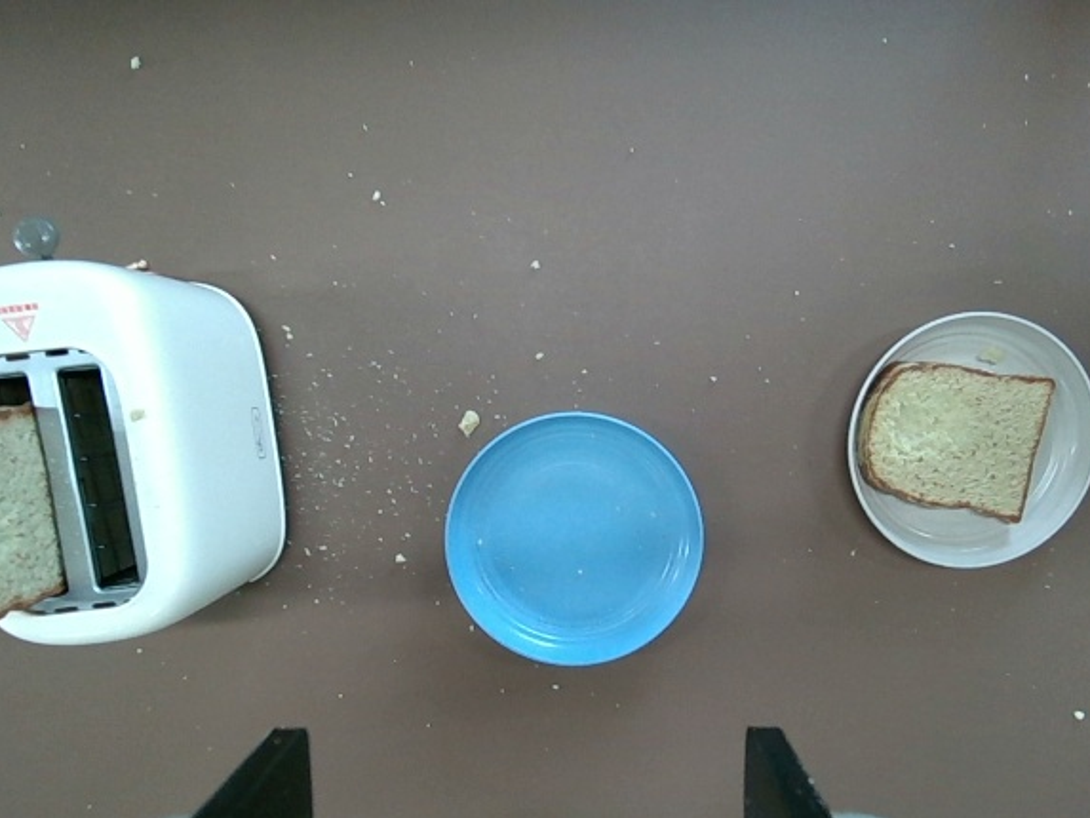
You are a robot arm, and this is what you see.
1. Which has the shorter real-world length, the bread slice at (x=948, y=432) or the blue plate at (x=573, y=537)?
The bread slice.
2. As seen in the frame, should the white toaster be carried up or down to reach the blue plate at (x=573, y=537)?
Down.
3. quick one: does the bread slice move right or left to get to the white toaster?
Left.
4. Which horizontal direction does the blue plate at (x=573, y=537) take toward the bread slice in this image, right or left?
Right.
